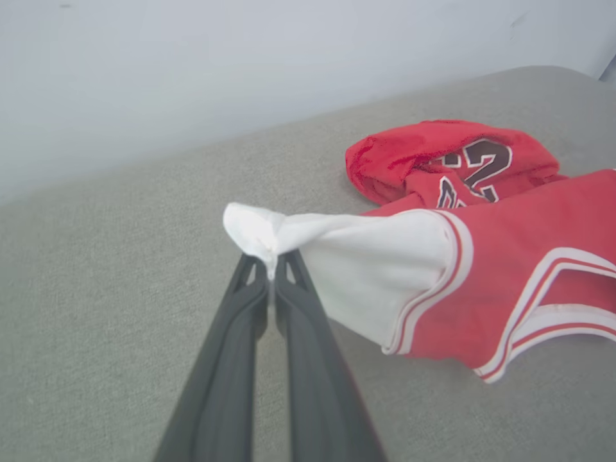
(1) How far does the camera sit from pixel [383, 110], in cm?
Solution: 48.3
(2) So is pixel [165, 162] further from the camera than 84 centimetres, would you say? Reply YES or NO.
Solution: NO
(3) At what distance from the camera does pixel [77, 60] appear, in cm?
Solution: 40.8
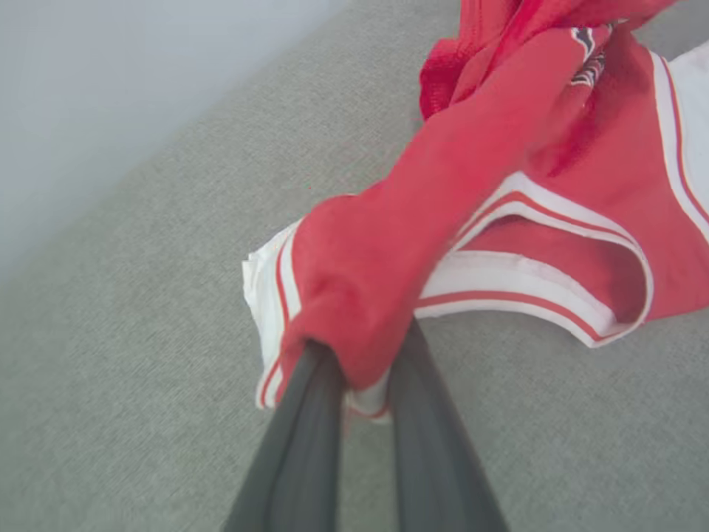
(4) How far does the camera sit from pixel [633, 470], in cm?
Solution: 16.1
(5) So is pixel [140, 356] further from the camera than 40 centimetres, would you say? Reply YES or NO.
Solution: NO
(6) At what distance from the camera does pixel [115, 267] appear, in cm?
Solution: 25.7
